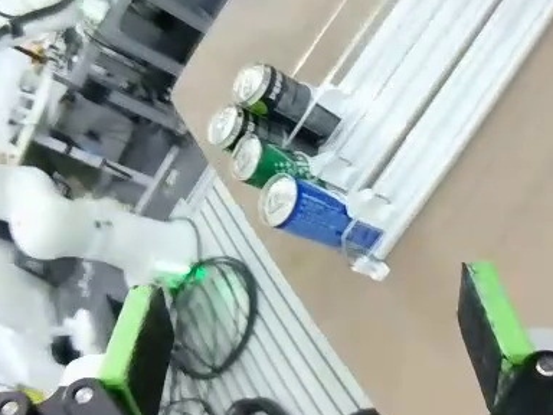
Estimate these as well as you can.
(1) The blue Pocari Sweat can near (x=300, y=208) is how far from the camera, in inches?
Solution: That's 18.4 in.
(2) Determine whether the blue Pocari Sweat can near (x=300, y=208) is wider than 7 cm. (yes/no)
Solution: No.
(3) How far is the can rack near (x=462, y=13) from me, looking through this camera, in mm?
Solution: The depth is 588 mm.
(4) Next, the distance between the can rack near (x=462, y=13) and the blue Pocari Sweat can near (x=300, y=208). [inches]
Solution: About 11.9 in.
